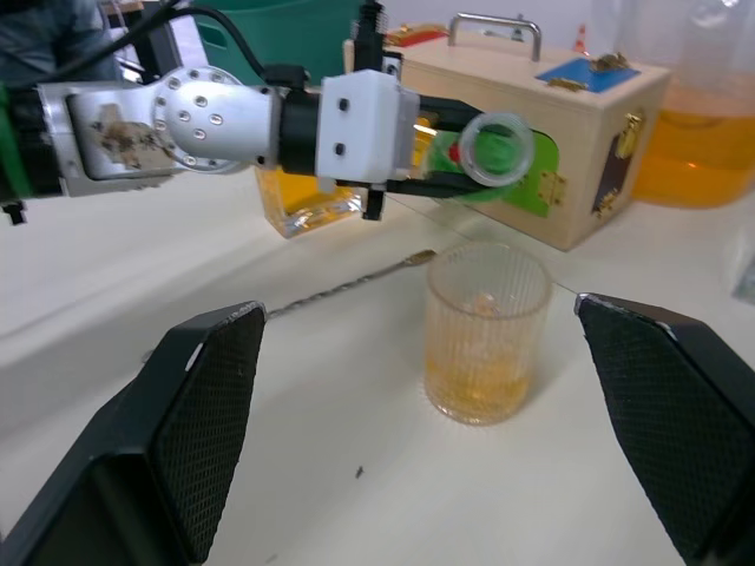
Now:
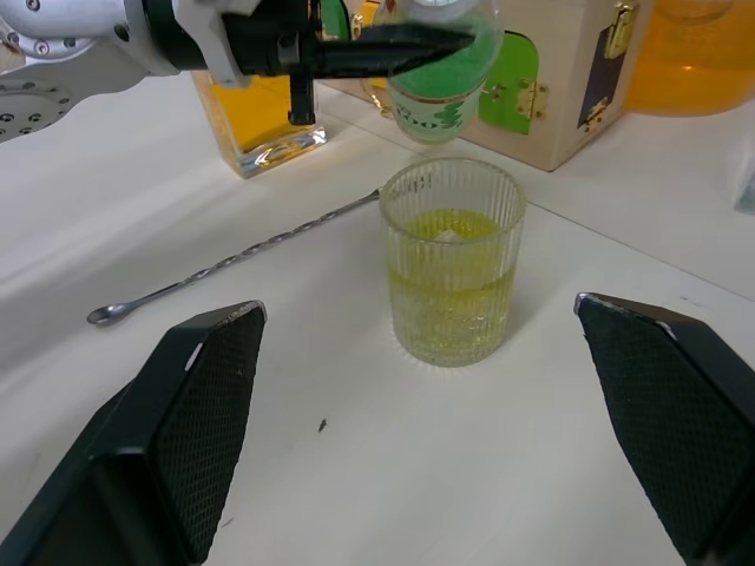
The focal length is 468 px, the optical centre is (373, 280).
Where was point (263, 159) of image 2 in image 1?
[303, 222]
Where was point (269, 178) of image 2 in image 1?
[309, 240]
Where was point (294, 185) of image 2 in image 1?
[331, 248]
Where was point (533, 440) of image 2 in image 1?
[552, 498]
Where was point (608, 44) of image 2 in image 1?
[619, 146]
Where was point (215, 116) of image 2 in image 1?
[266, 182]
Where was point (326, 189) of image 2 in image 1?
[361, 253]
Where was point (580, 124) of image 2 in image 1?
[593, 211]
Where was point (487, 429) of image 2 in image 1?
[510, 485]
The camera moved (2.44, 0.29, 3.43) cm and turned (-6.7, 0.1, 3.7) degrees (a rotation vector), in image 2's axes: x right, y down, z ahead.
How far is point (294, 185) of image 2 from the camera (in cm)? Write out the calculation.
Match in image 1: (331, 248)
Lens distortion: small
With the camera's turn undone = (331, 248) rotated by (6.7, -0.1, -3.7) degrees = (326, 195)
Parallax in x = 326 - 294 = 32 px
Pixels from centre = 326 - 373 = -47 px
Depth = (focal length · move right - pixels from centre · move ahead) / parallax = (468 · 2.44 - (-47) · 3.43) / 32 = (1141.92 - (-161.21)) / 32 = 1303.13 / 32 = 40.7 cm
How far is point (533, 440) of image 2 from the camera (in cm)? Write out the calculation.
Match in image 1: (552, 498)
Lens distortion: small
With the camera's turn undone = (552, 498) rotated by (6.7, -0.1, -3.7) degrees = (555, 423)
Parallax in x = 555 - 533 = 22 px
Pixels from centre = 555 - 373 = 182 px
Depth = (focal length · move right - pixels from centre · move ahead) / parallax = (468 · 2.44 - 182 · 3.43) / 22 = (1141.92 - 624.26) / 22 = 517.66 / 22 = 23.5 cm
